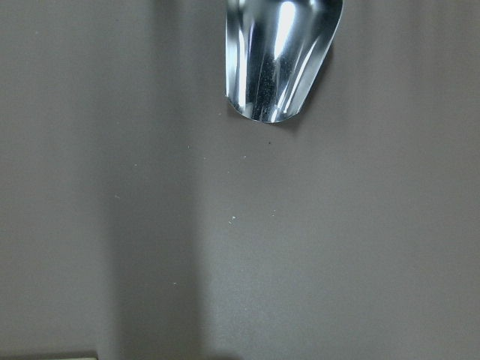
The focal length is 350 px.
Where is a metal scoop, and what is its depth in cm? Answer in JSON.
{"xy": [279, 39], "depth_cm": 30.1}
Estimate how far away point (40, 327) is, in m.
0.347
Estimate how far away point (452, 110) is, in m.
0.331
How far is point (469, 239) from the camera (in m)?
0.337
